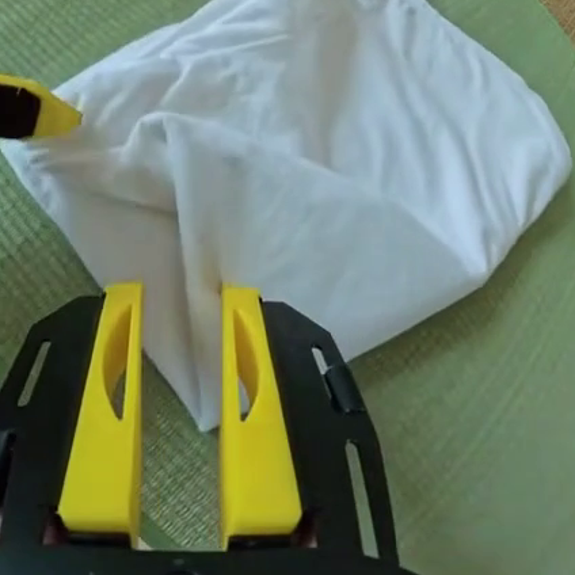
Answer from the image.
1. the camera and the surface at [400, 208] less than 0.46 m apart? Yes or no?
Yes
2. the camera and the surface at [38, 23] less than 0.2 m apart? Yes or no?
No
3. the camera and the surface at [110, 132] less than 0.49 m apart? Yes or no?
Yes
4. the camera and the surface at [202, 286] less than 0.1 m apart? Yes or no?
No
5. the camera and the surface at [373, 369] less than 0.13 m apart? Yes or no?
No
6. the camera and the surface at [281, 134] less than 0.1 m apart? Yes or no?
No
